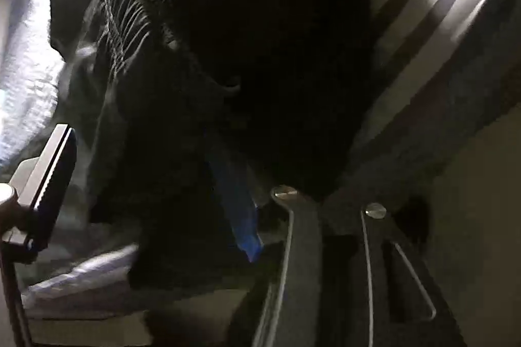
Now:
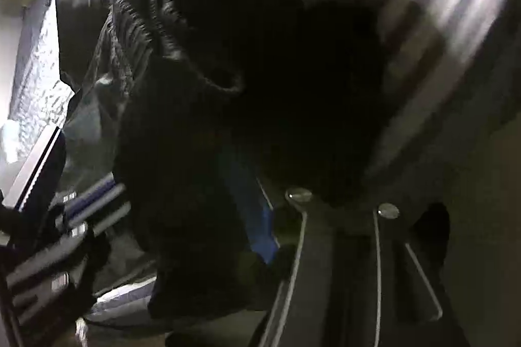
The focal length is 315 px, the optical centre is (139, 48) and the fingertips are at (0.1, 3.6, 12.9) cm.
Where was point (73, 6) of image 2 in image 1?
out of view
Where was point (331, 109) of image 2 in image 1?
[320, 79]
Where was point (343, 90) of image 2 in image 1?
[333, 60]
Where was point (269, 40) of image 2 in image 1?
[261, 4]
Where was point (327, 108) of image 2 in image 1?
[316, 78]
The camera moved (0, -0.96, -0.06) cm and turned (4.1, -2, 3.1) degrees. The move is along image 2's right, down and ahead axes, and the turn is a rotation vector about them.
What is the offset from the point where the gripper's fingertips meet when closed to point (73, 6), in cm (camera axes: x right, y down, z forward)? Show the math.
In image 1: out of view, so can't triangulate
Depth by eye ~ 29.8 cm
Right of the camera ~ -6.4 cm
Down from the camera ~ -4.1 cm
From the fingertips = (right, down, depth) - fingertips = (-6.4, -4.1, 29.8) - (0.1, 3.6, 12.9) = (-6.5, -7.7, 16.9) cm
Is that point where the fingertips would close? no
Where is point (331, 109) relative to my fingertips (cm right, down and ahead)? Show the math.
In image 1: (320, 79)
Lens distortion: too large to triangulate
Depth by eye ~ 11.6 cm
Right of the camera ~ 8.3 cm
Down from the camera ~ 2.6 cm
From the fingertips = (right, down, depth) - fingertips = (8.3, 2.6, 11.6) - (0.1, 3.6, 12.9) = (8.2, -1.0, -1.3) cm
Is that point where the fingertips would close? no
